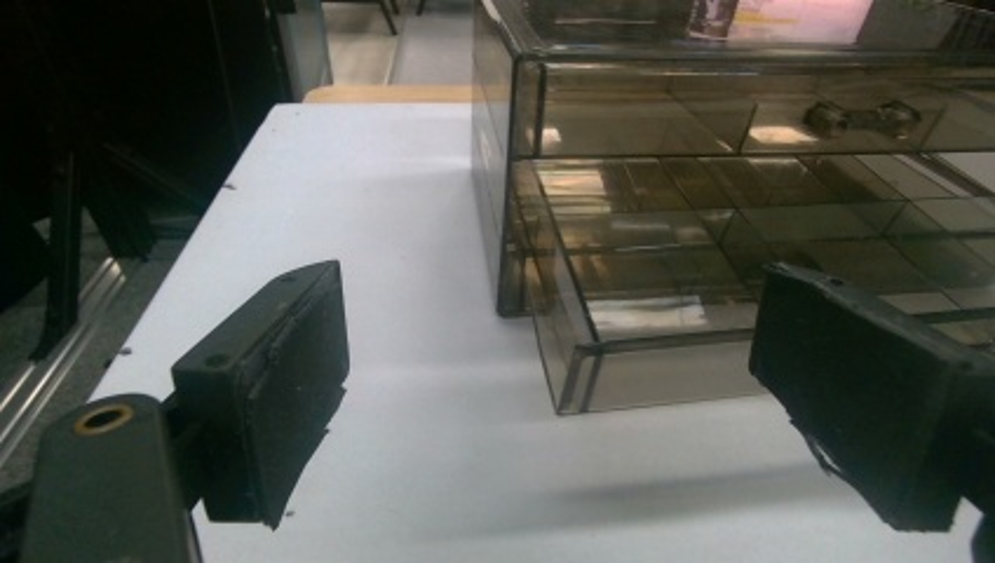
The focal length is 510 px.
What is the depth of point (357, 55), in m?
2.663
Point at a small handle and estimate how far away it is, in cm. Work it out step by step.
Location: (860, 116)
Endpoints: (803, 120), (921, 120)
Size in pixels = 921 - 803 = 118 px
Real size ≈ 4.0 cm
Depth = focal length * real size / size in pixels = 510 * 4.0 / 118 = 17.3 cm
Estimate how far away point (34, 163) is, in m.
1.114
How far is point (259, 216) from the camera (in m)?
0.263
